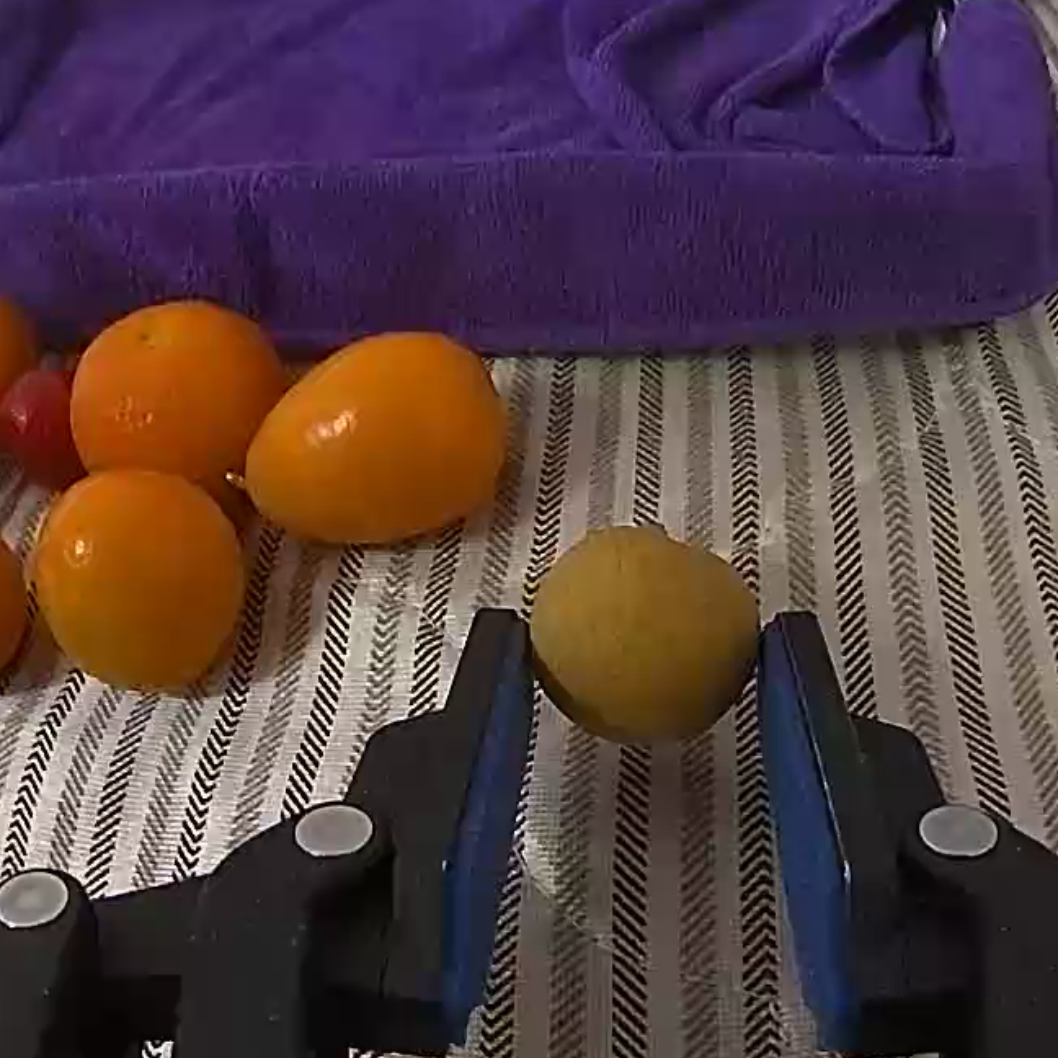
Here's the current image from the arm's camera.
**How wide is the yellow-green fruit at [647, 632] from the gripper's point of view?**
Just about 2.5 cm.

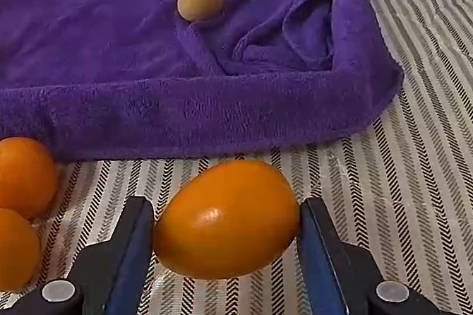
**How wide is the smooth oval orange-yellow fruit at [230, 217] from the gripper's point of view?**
Just about 3.9 cm.

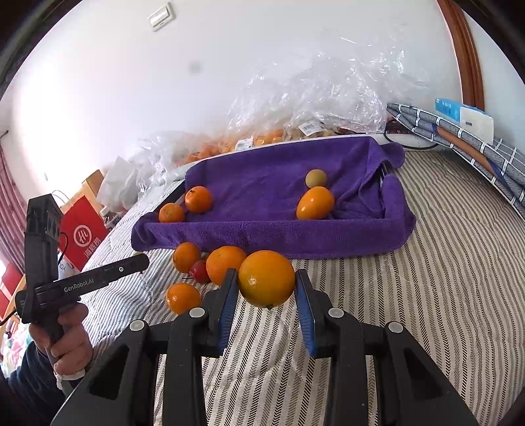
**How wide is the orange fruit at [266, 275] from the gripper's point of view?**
Just about 3.0 cm.

